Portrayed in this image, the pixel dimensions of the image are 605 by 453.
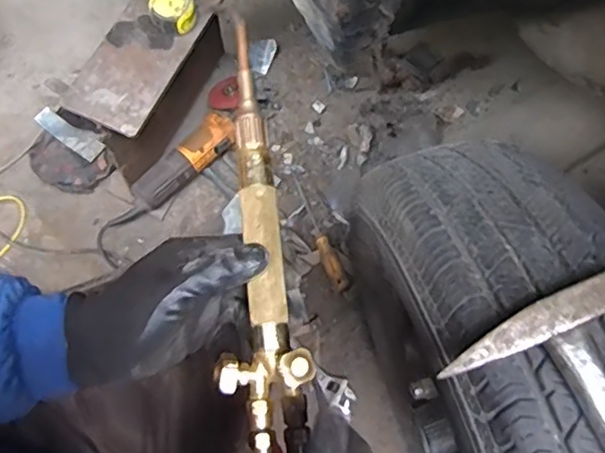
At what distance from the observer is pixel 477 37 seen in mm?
1161

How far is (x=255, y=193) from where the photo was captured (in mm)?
433

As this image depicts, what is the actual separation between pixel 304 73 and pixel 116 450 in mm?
840

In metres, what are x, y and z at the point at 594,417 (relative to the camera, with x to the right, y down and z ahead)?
(0.152, 0.100, 0.305)

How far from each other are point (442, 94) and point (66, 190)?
735mm

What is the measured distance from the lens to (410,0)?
525 mm

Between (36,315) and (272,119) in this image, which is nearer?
(36,315)

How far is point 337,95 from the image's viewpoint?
1.14 m

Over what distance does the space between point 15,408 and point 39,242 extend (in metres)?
0.69

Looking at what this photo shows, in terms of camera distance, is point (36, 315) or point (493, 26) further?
point (493, 26)

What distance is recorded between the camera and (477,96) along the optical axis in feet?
3.75

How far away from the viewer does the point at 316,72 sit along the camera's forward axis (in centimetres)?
117.2

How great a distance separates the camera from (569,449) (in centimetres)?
31.7

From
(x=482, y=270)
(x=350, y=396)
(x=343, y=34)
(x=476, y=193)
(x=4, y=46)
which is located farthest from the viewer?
(x=4, y=46)

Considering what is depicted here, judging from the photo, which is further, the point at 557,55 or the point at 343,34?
the point at 557,55

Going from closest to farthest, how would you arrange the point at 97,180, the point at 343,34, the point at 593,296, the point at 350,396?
the point at 593,296 → the point at 343,34 → the point at 350,396 → the point at 97,180

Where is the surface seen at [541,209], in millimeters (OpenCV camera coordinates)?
(160, -11, 392)

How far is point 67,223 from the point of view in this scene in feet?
3.41

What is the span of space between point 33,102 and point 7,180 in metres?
0.18

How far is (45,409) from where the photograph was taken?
546 millimetres

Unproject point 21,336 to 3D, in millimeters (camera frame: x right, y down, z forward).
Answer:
(-183, 72, 380)

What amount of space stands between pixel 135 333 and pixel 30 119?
2.897ft

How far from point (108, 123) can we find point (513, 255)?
630 mm
